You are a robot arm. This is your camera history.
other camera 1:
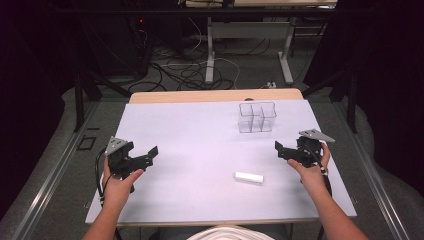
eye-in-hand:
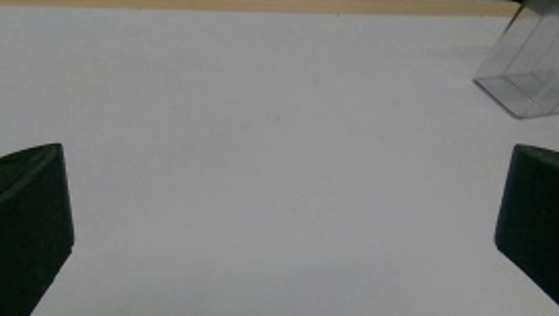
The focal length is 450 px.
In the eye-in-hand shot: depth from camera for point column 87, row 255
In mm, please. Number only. 205
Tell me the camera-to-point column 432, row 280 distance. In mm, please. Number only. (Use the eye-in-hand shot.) 246
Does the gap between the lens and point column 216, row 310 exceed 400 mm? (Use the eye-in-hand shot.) nope
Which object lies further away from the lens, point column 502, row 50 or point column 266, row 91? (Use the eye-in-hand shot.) point column 502, row 50
